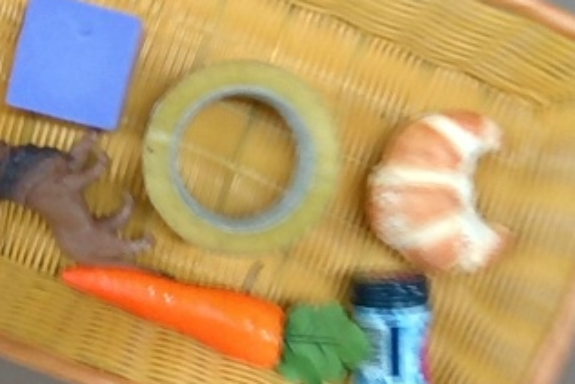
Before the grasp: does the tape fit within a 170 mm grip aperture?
yes
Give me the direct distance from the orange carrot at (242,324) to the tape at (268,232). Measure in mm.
~58 mm
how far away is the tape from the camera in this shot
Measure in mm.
~416 mm
